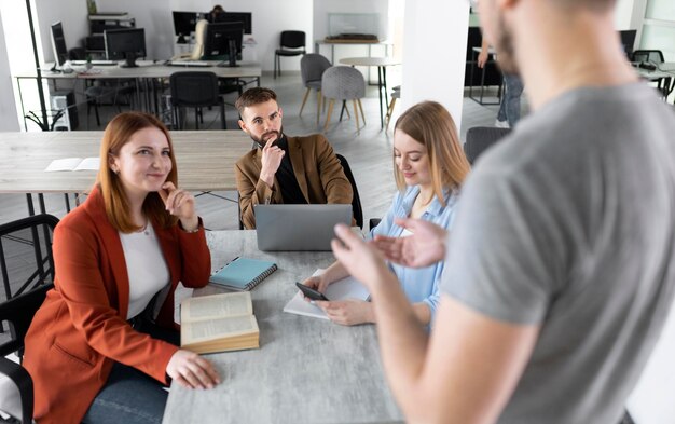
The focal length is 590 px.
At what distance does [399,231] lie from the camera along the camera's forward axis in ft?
6.80

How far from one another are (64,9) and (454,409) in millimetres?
9615

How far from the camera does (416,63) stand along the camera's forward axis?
499 centimetres

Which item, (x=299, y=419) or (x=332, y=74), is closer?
(x=299, y=419)

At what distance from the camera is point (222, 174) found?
3.30m

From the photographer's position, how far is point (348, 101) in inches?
363

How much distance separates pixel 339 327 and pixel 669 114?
3.64 feet

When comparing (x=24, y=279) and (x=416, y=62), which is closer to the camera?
(x=24, y=279)

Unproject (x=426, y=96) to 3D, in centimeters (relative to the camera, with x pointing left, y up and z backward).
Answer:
(-77, 100, -513)

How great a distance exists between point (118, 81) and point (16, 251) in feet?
18.9

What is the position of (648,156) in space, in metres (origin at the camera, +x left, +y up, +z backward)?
(-0.33, 0.06, -0.63)

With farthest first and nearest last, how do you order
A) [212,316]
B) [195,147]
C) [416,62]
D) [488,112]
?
[488,112] → [416,62] → [195,147] → [212,316]

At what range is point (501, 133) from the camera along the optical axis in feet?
11.8

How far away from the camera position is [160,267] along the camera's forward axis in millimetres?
1955

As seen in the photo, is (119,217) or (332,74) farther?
(332,74)

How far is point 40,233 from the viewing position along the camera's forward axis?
2404mm

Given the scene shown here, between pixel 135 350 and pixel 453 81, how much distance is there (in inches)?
161

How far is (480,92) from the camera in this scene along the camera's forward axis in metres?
10.0

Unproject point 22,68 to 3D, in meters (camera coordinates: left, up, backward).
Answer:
(3.86, 1.75, -7.23)

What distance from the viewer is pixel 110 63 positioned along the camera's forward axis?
7156mm

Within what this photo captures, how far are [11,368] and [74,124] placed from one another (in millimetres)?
6235

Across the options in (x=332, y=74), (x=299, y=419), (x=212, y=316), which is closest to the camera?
(x=299, y=419)

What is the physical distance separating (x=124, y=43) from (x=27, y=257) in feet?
18.2
